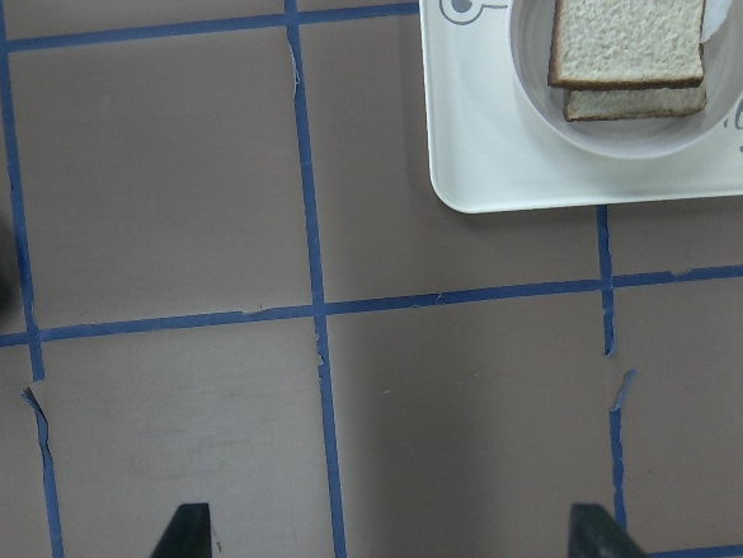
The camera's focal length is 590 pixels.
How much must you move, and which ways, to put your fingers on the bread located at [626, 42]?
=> I'd say 0.200 m right, 0.223 m up and 0.309 m forward.
